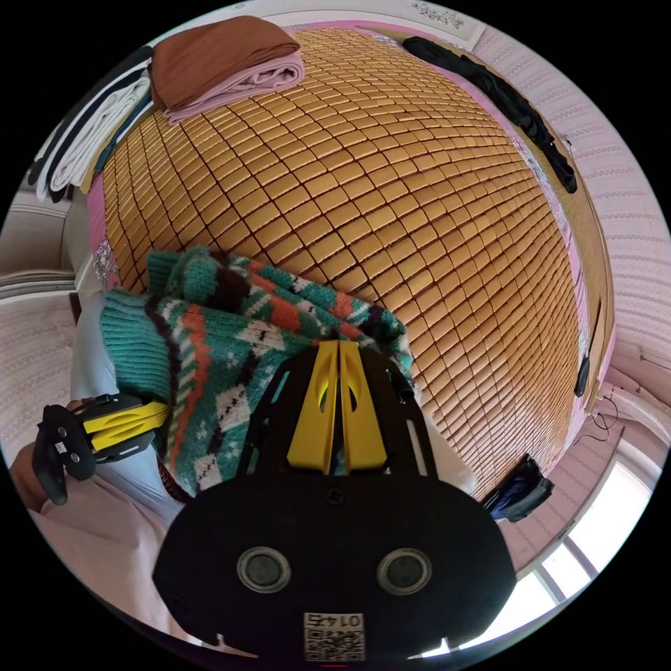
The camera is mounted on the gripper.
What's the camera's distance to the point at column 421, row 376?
0.245 m
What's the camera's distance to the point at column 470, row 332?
0.241 m
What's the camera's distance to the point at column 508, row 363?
0.260 m
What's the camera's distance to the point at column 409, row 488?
0.044 m
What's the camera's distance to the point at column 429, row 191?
0.195 m
